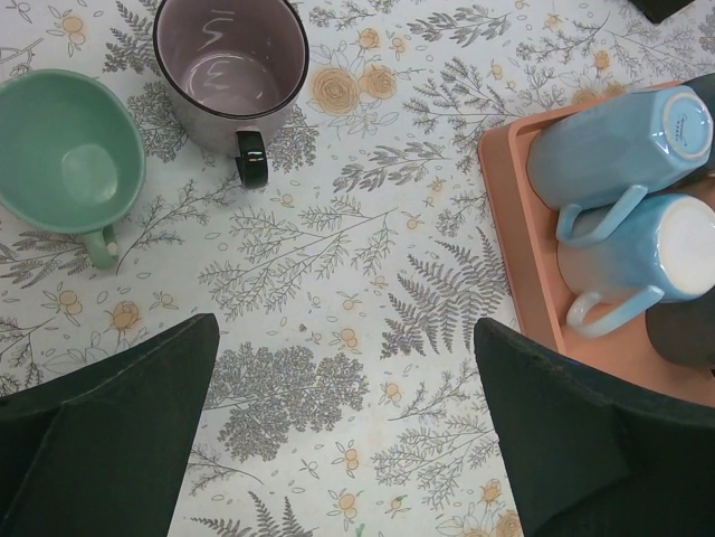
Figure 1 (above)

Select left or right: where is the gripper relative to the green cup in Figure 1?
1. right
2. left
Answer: 1
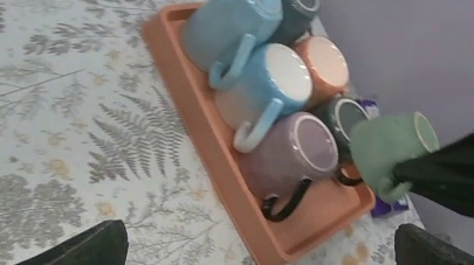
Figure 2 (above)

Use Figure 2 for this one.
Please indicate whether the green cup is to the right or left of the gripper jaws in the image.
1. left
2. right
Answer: 2
